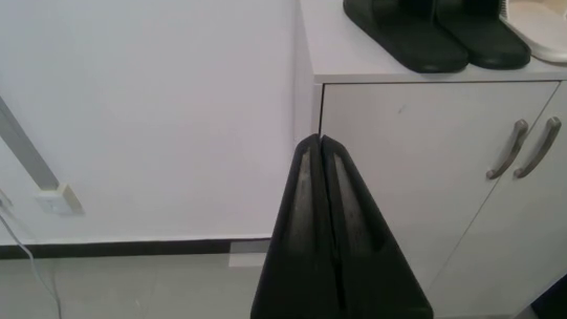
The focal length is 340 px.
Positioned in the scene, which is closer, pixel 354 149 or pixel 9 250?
pixel 354 149

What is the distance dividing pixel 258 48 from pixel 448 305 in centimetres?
60.3

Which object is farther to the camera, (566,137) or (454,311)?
(454,311)

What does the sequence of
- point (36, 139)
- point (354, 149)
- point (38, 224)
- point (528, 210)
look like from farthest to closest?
1. point (38, 224)
2. point (36, 139)
3. point (528, 210)
4. point (354, 149)

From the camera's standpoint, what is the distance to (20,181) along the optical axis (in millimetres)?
702

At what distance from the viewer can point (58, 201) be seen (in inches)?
28.32

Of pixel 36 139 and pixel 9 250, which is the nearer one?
pixel 36 139

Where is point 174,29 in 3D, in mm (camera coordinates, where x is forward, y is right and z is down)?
(518, -164, -195)

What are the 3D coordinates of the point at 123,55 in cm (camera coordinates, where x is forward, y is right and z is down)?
(53.6, -25.0, -16.2)

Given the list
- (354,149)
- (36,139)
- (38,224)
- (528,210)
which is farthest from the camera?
(38,224)

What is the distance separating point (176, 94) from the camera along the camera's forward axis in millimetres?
587

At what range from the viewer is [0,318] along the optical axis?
793mm

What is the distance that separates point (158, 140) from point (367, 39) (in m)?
0.46

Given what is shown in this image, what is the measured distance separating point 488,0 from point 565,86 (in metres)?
0.11

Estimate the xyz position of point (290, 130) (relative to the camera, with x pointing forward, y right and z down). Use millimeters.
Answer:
(642, 14, -54)

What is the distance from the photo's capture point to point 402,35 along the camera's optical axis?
0.30 meters

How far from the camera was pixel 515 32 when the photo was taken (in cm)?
33.8

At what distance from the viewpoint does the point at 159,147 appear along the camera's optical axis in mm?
660

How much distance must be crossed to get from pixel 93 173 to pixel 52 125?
4.95 inches

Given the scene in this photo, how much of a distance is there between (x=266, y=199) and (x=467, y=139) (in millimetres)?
494

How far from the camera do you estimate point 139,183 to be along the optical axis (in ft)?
2.37

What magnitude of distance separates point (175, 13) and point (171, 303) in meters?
0.65

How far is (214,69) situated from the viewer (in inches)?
22.17
